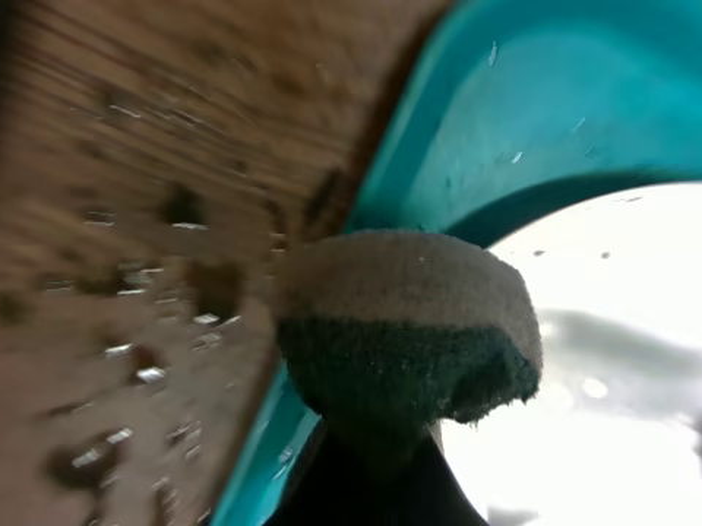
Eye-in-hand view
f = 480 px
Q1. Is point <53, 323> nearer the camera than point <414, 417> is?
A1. no

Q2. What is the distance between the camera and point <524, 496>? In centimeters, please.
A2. approximately 16.6 centimeters

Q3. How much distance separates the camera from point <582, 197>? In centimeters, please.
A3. approximately 14.3 centimeters

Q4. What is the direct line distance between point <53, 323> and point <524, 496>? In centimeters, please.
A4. approximately 17.0 centimeters

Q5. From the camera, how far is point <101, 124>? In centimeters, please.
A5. approximately 14.0 centimeters

